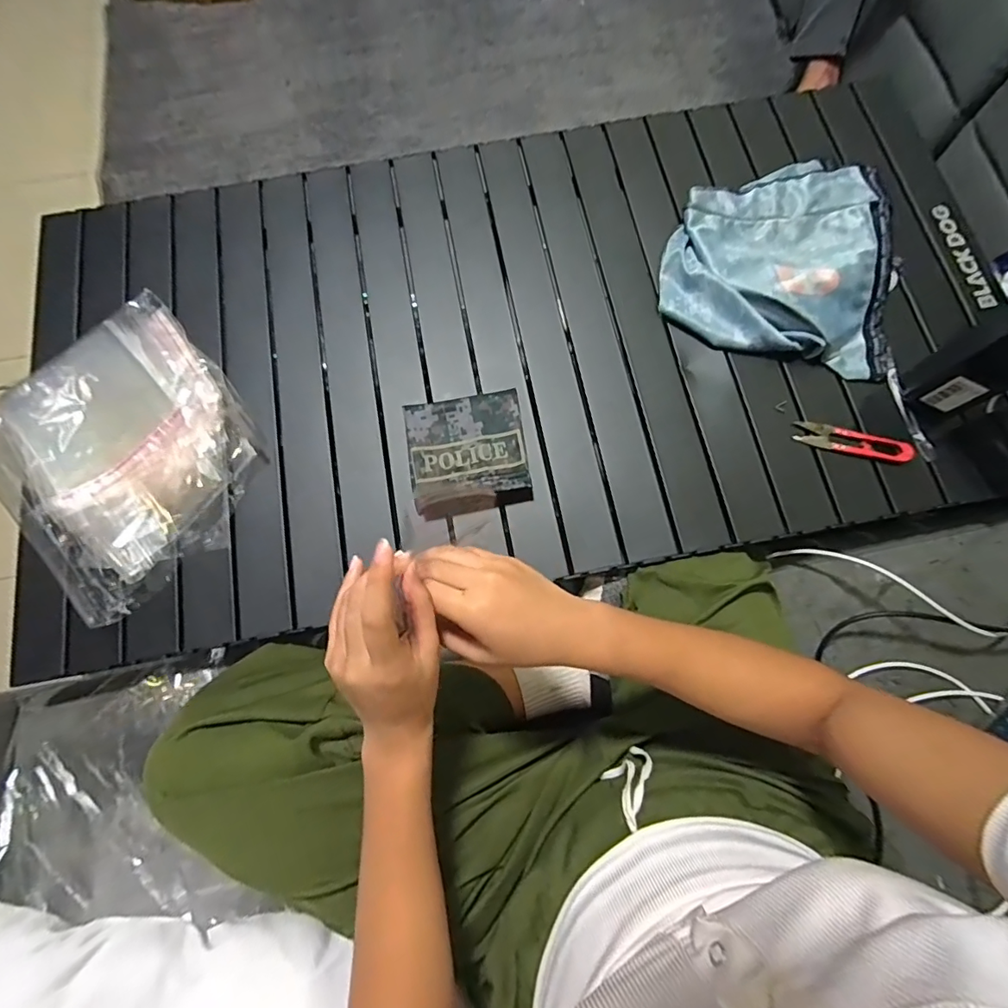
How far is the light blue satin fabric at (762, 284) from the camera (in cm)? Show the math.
Edges: (658, 272), (896, 272)
Actual size ≈ 28.4 cm
Apparent size = 896 − 658 = 238 px
Focal length ≈ 490 px
Distance from the camera = focal length × actual size / apparent size = 490 × 28.4 / 238 = 58.5 cm
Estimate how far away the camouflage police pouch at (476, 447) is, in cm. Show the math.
Edges: (408, 463), (525, 444)
Actual size ≈ 13.0 cm
Apparent size = √((525 − 408)² + (463 − 444)²) = 119 px
Distance from the camera = focal length × actual size / apparent size = 490 × 13.0 / 119 = 53.5 cm
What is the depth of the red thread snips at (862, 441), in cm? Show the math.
Edges: (798, 432), (917, 456)
Actual size ≈ 13.4 cm
Apparent size = √((917 − 798)² + (456 − 432)²) = 121 px
Distance from the camera = focal length × actual size / apparent size = 490 × 13.4 / 121 = 54.3 cm
